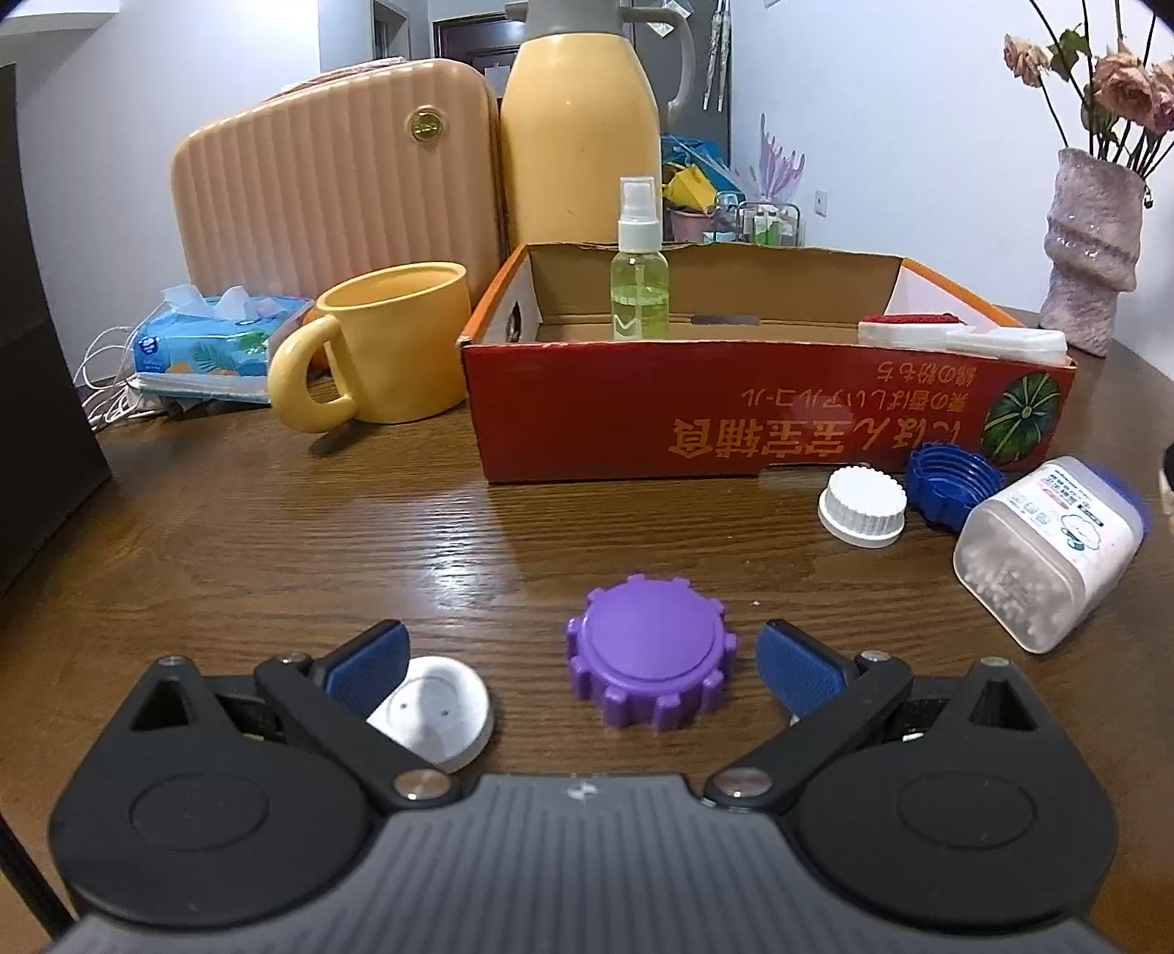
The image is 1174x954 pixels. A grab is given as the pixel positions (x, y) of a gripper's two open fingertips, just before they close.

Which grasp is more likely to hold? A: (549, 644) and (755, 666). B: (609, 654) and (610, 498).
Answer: A

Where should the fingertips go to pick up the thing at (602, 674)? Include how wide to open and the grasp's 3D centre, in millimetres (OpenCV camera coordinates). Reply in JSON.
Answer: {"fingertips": [[537, 648], [765, 662]], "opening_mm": 75, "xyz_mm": [21, 54, 170]}

